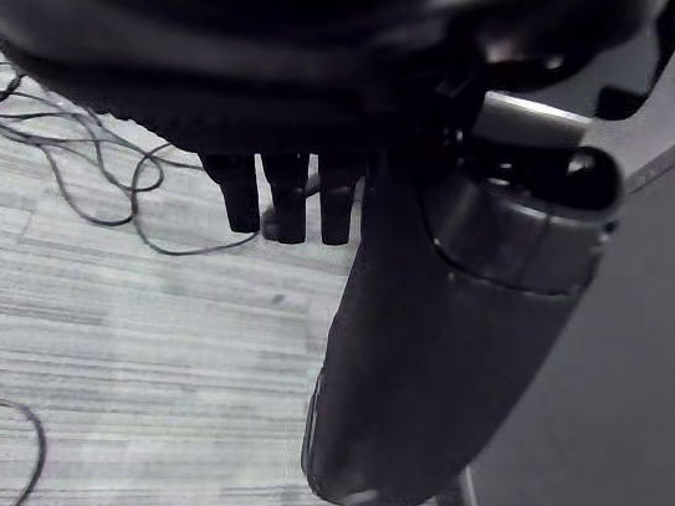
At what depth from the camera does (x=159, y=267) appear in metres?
0.69

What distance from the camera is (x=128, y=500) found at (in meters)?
0.49

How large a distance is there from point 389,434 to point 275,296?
2.310 feet

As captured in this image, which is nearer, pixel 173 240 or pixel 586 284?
pixel 586 284

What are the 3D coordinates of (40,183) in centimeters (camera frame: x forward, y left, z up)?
(68.5, 51.7, 12.0)

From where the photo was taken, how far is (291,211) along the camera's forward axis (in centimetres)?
17.3

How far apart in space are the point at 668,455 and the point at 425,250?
31.8 centimetres

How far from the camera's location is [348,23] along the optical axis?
4.3 centimetres

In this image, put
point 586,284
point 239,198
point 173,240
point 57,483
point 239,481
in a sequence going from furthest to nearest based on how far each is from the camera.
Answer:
point 173,240 > point 239,481 > point 57,483 > point 239,198 > point 586,284

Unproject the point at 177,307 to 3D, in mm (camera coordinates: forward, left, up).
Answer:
(667, 278, -97)

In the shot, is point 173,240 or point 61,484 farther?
point 173,240

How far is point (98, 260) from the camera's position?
0.66 m

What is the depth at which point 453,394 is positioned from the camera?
65 mm

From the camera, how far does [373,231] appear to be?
6.6 centimetres

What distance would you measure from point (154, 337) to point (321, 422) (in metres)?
0.62

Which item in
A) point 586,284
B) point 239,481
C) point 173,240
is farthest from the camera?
point 173,240

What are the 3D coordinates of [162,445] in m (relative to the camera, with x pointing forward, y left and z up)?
(0.544, 0.252, -0.279)

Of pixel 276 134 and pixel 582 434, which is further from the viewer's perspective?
pixel 582 434

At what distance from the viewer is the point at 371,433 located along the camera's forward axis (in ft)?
0.25

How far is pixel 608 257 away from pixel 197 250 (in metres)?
0.66

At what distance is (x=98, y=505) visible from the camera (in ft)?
1.57

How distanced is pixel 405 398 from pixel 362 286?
22 mm

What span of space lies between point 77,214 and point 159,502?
0.49m
